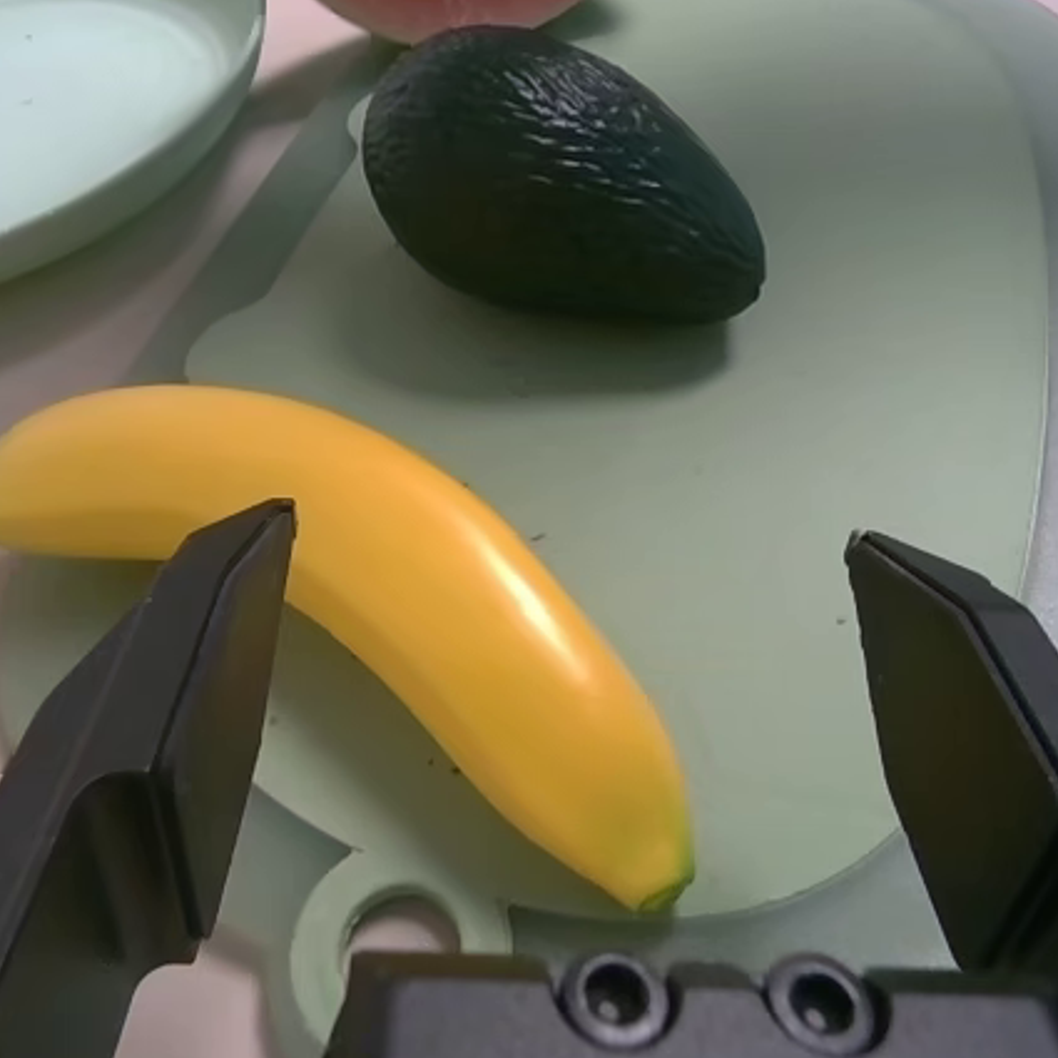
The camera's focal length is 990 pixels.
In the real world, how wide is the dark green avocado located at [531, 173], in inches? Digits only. 2.3
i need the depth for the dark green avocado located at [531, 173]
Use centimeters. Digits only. 21.1
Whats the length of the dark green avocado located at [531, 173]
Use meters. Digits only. 0.086
